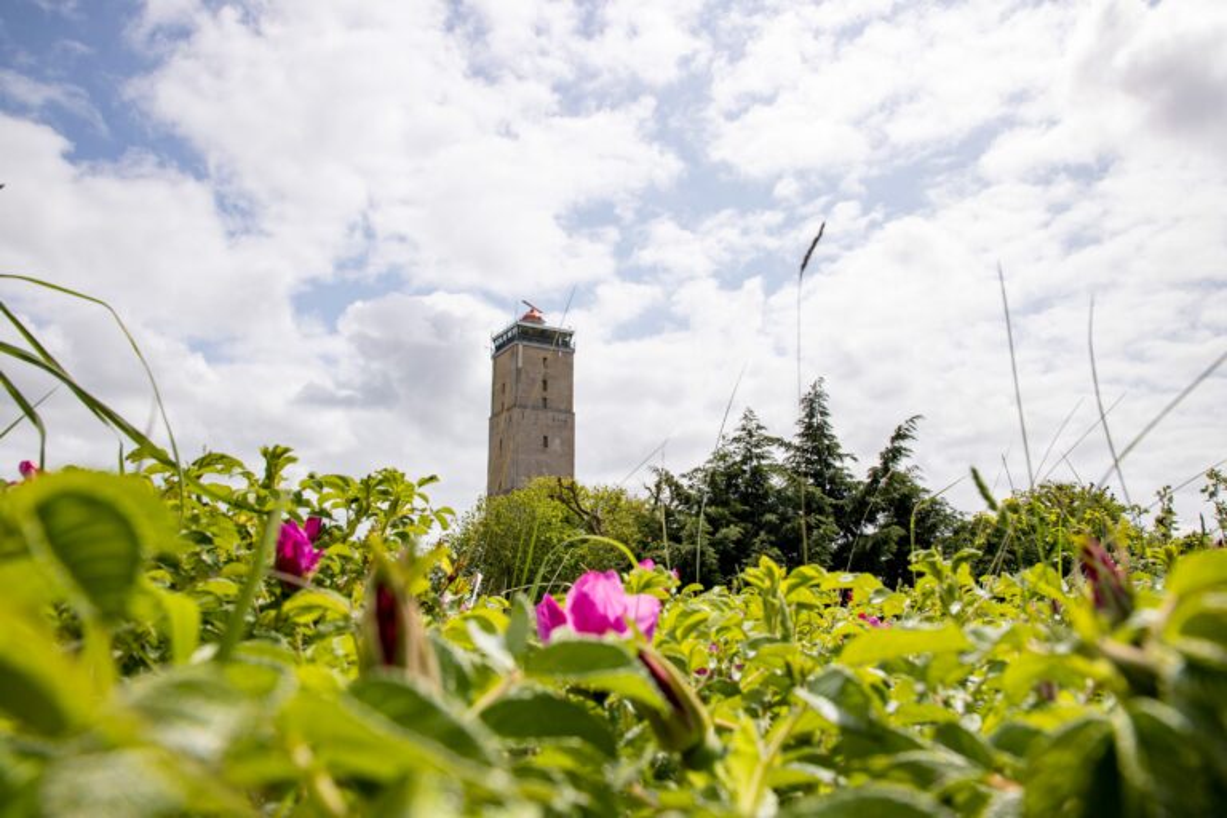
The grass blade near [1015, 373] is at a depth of 219.8 cm.
